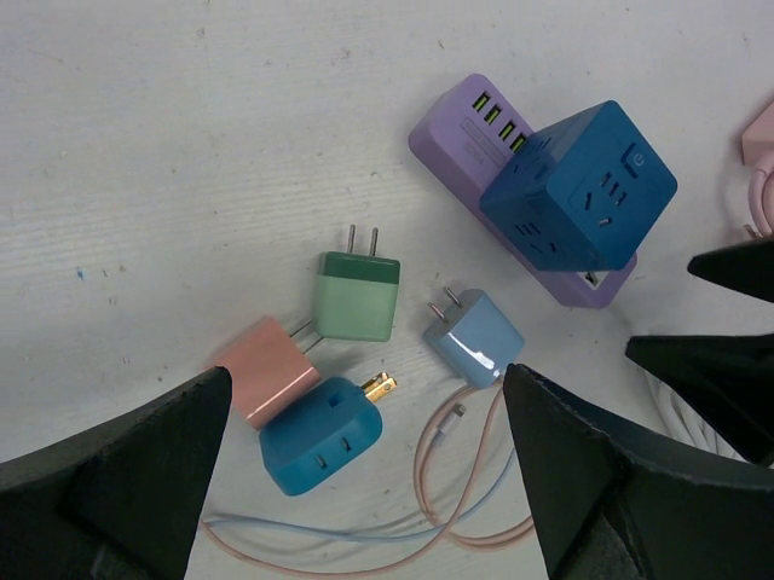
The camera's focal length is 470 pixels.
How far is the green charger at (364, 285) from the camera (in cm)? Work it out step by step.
Actual span: about 4.2 cm
Opposite edges: (316, 278), (396, 290)
Span in the image = sqrt((396 - 316)^2 + (290 - 278)^2) = 81 px
Distance from the camera = focal length * actual span / span in the image = 470 * 4.2 / 81 = 24.4 cm
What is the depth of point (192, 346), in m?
0.244
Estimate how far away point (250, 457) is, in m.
0.257
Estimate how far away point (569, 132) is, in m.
0.222
